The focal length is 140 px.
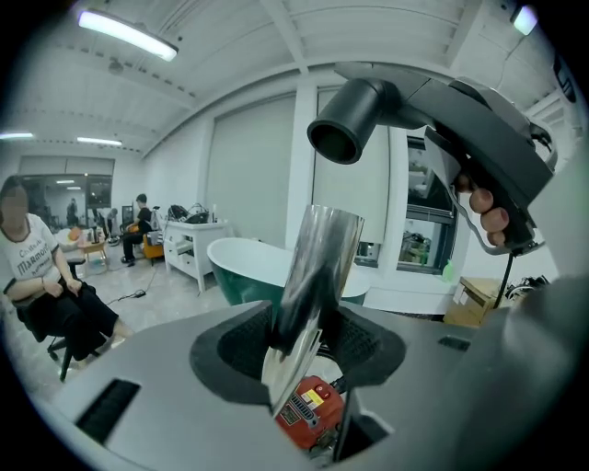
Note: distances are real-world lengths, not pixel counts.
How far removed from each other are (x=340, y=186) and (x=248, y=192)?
3.771 ft

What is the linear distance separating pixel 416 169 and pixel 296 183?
4.284 feet

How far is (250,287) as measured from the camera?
2.560 feet

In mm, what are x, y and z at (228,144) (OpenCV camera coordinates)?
(-1019, -1334, 1762)

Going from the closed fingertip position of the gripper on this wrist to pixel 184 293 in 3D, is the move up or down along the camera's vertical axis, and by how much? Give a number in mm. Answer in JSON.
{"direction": "down", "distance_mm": 629}

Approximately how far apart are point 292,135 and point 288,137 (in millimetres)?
49

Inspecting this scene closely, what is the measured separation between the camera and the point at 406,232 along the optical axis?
126.2cm

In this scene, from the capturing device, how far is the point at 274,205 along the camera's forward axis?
63.52 inches

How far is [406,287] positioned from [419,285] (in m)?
0.141

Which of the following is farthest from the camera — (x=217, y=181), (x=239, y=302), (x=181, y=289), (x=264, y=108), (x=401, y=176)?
(x=217, y=181)

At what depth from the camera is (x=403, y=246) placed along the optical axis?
1291 mm

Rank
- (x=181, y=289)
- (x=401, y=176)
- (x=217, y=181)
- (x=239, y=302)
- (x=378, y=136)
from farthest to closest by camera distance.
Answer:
(x=217, y=181), (x=181, y=289), (x=378, y=136), (x=401, y=176), (x=239, y=302)

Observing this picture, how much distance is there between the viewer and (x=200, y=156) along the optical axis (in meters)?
1.774

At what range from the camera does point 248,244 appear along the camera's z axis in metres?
1.366

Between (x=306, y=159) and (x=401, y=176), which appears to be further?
(x=306, y=159)

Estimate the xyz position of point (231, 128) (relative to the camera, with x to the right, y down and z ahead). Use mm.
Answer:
(-1001, -1621, 1723)

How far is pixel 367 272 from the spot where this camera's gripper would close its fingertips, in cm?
138.8

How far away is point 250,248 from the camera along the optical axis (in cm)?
134.6

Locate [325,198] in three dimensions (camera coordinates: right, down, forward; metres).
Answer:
(0.301, -0.369, 1.414)

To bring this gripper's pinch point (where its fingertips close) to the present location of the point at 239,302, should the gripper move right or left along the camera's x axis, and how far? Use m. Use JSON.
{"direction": "left", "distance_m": 0.382}

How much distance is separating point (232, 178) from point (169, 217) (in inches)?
39.58

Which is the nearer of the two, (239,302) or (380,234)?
(239,302)

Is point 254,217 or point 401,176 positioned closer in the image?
point 401,176

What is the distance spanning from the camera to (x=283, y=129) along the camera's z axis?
1467 millimetres

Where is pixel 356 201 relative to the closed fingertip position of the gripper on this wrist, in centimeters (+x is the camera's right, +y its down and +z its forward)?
(59.5, -38.0, 120.3)

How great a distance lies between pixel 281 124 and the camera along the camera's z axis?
1.470 meters

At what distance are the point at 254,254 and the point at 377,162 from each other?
153.8 centimetres
